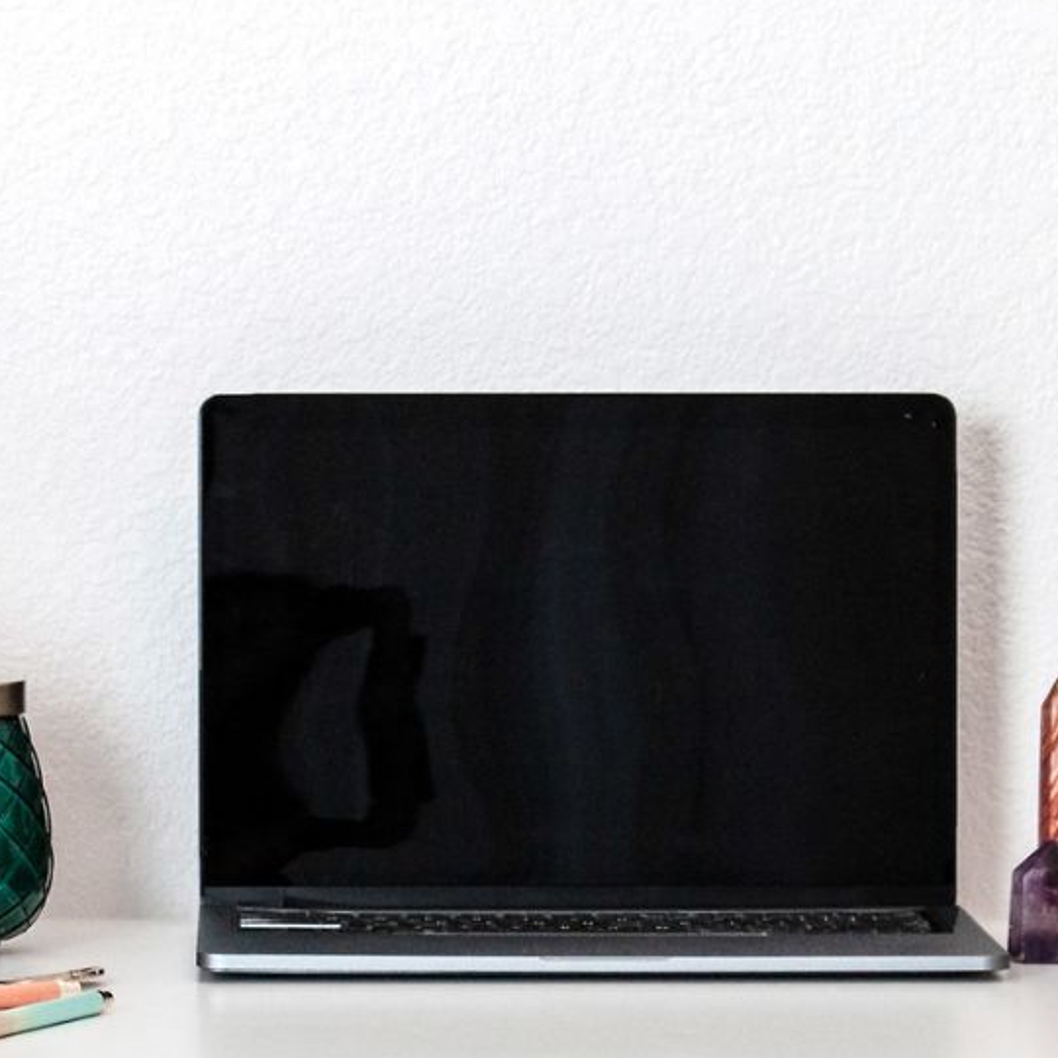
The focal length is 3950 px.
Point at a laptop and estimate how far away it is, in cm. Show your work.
Location: (582, 684)
Edge pixels: (202, 678), (955, 690)
Apparent span = √((955 − 202)² + (690 − 678)²) = 753 px
Physical span ≈ 30.0 cm
Depth = focal length × physical span ÷ apparent span = 3950 × 30.0 ÷ 753 = 157.4 cm
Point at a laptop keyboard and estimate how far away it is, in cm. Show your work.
Location: (592, 919)
Edge pixels: (236, 919), (939, 925)
Apparent span = √((939 − 236)² + (925 − 919)²) = 703 px
Physical span ≈ 27.5 cm
Depth = focal length × physical span ÷ apparent span = 3950 × 27.5 ÷ 703 = 154.5 cm
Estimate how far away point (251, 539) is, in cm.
157.1
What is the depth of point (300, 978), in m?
1.485
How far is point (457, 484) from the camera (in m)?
1.575
